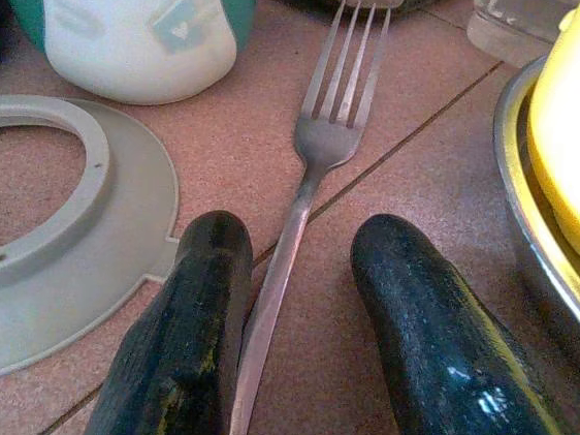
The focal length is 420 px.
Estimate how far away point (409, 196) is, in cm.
13.0
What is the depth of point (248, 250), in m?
0.10
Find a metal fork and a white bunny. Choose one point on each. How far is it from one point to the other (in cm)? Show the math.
Metal fork: at (331, 136), depth ≈ 14.3 cm
White bunny: at (130, 24), depth ≈ 10.7 cm
Gap across the image ≈ 6.1 cm
Depth gap = 14.3 - 10.7 = 3.6 cm
Straight-line distance = √(gap across the image² + depth gap²) = √(6.1² + 3.6²) = 7.1 cm
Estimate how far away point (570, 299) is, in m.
0.07
